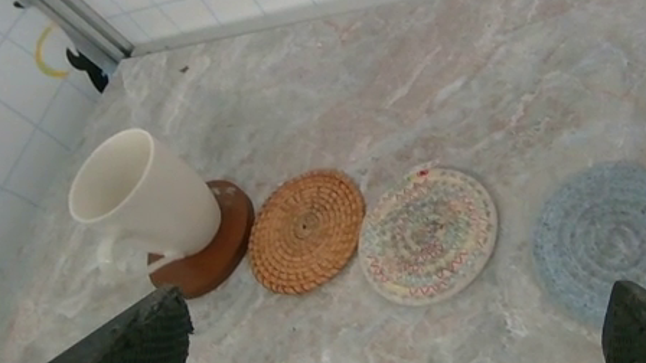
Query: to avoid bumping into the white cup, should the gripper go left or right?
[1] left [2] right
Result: 2
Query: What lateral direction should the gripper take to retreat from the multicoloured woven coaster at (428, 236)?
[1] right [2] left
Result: 2
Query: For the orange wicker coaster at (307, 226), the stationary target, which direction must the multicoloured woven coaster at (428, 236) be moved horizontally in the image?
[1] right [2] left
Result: 2
